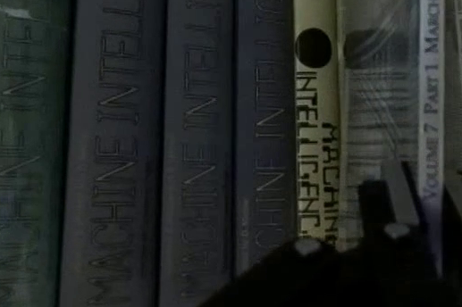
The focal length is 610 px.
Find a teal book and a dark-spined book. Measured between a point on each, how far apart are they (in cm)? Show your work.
Teal book: at (6, 243), depth ≈ 26.1 cm
Dark-spined book: at (197, 249), depth ≈ 30.3 cm
Difference in the image plane ≈ 7.5 cm
Depth difference = 30.3 - 26.1 = 4.2 cm
Total distance = sqrt(difference in the image plane^2 + depth difference^2) = sqrt(7.5^2 + 4.2^2) = 8.6 cm
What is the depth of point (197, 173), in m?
0.307
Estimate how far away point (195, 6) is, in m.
0.315
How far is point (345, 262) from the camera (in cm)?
12.5
